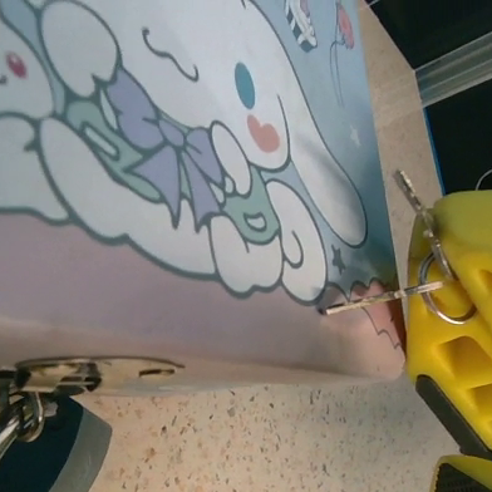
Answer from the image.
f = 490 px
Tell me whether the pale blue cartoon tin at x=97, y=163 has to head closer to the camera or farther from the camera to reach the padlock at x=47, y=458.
farther
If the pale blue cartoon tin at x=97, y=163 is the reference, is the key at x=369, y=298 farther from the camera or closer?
farther
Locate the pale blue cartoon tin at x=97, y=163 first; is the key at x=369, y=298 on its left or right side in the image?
right
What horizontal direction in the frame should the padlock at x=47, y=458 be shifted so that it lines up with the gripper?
right
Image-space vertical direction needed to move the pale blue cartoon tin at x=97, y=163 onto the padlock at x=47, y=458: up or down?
down
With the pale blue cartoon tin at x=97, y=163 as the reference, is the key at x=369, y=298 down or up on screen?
down
